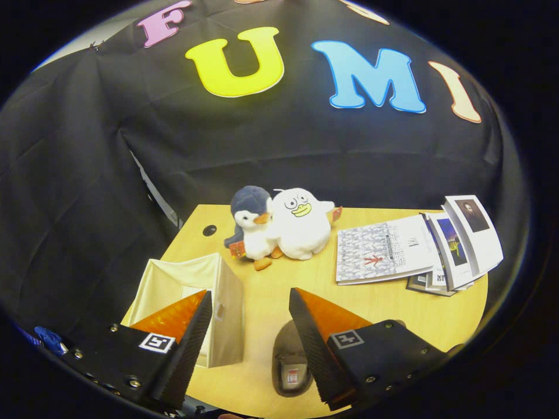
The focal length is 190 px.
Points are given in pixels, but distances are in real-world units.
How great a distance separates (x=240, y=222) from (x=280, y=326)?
0.30m

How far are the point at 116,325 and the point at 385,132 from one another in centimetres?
70.6

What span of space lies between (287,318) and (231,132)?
0.66 metres

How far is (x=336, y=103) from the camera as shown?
472mm

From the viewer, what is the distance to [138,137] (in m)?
0.63

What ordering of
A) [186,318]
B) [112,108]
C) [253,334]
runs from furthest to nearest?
[112,108], [253,334], [186,318]

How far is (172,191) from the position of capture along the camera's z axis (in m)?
0.85

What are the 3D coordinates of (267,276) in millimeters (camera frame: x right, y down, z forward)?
(-28, 204, 482)

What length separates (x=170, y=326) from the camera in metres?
0.07

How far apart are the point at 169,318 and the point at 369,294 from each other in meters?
0.45

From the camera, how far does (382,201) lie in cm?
67.2

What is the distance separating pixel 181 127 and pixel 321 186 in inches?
23.07

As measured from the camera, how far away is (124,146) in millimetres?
645

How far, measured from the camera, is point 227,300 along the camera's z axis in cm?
32.3

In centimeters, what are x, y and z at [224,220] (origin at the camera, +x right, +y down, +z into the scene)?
(-20.8, 4.6, 70.2)

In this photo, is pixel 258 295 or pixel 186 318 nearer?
pixel 186 318

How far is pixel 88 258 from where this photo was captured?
0.49 m

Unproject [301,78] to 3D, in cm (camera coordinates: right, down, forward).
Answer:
(8.7, -44.0, 43.3)

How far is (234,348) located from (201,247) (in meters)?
0.41

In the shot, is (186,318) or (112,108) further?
(112,108)

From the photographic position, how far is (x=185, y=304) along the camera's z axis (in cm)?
10.4

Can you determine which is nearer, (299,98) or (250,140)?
(299,98)

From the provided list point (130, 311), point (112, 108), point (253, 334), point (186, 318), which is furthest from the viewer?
point (112, 108)
